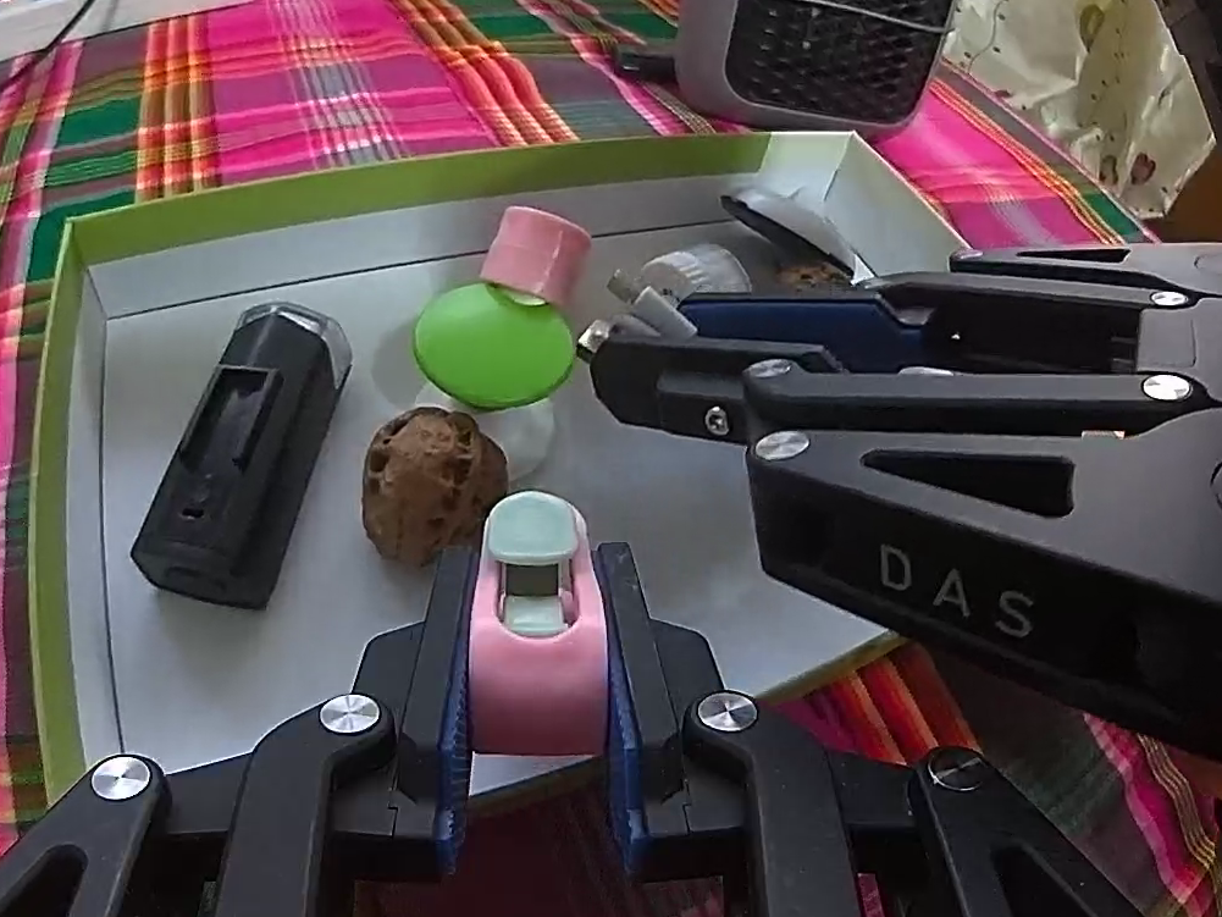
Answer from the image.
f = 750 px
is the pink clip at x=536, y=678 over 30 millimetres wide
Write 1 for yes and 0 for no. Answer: 0
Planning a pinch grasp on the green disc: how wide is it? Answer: Looks like 33 millimetres.
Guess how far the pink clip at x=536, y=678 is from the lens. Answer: 92 millimetres.
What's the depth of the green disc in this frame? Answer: Somewhere near 150 millimetres.
